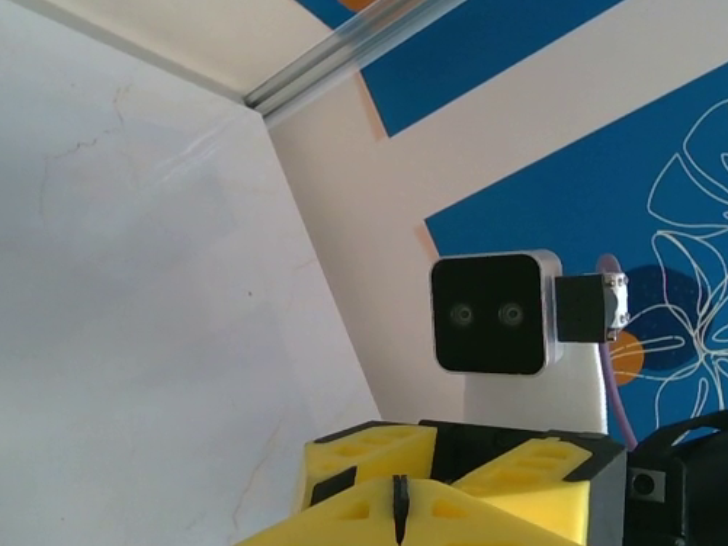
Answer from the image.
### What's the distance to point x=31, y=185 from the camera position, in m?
approximately 0.388 m

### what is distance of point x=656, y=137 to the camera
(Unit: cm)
approximately 57.8 cm

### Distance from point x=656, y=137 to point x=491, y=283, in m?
approximately 0.487 m

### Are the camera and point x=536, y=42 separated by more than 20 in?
yes

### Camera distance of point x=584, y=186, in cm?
approximately 60.7 cm

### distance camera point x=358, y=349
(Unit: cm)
approximately 70.4 cm

